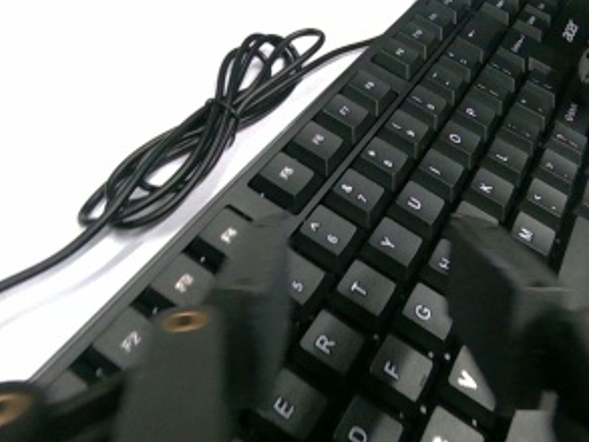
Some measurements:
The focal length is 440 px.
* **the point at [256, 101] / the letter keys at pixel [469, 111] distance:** 8.7 cm.
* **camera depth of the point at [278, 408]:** 10.6 cm.
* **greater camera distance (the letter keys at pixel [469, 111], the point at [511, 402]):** The letter keys at pixel [469, 111].
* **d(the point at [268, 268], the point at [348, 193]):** 6.8 cm.
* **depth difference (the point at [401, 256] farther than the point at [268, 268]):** 5.2 cm.
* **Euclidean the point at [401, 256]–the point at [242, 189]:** 5.5 cm.
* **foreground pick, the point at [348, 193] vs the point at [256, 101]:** The point at [348, 193].
